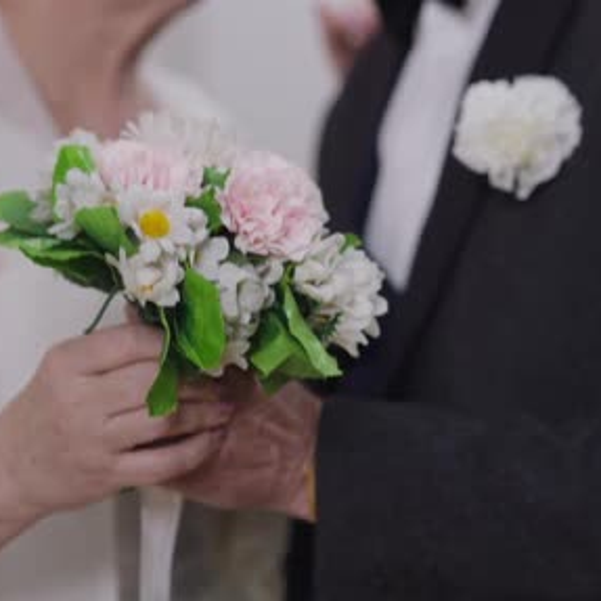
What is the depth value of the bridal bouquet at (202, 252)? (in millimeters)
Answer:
987 mm
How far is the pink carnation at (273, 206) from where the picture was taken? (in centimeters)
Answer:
99.3 cm
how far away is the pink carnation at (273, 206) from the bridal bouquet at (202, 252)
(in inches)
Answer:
1.8 in
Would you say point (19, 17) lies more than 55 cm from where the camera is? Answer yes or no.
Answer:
yes
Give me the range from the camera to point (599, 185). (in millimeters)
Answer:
1132 mm
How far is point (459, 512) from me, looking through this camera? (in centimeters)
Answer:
110.0 cm
